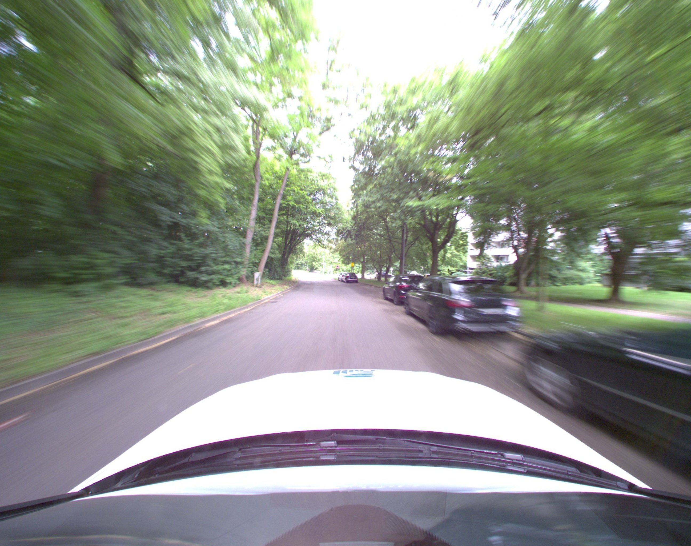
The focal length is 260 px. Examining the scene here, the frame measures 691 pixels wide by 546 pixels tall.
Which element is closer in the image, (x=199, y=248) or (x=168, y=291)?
(x=168, y=291)

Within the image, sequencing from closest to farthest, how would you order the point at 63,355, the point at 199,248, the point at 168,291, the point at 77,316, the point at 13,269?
1. the point at 63,355
2. the point at 77,316
3. the point at 13,269
4. the point at 168,291
5. the point at 199,248

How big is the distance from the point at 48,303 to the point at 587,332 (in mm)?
9968

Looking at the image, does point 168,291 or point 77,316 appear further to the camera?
point 168,291

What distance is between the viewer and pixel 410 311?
30.1ft

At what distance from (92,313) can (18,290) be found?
217 centimetres

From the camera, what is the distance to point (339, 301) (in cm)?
1399

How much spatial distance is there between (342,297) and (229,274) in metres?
7.04

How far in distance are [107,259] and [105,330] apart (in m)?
3.45

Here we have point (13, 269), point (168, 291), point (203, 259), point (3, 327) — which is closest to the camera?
point (3, 327)

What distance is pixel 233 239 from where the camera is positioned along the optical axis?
15.7 meters

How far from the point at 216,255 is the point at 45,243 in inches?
234

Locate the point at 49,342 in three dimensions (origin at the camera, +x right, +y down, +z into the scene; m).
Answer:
(-5.33, 1.24, 4.58)

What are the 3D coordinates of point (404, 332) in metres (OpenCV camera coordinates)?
(1.37, 1.54, 6.59)

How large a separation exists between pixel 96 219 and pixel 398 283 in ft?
35.7

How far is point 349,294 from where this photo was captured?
17.9 metres

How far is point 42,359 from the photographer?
3.96m

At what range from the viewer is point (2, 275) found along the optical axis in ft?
23.7

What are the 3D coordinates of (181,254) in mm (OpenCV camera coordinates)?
(-9840, -980, 15053)

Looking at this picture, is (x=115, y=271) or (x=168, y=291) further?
(x=168, y=291)

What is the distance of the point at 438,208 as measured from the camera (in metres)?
10.2

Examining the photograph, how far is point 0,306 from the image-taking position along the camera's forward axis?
520 centimetres

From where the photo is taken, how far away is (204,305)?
952 centimetres
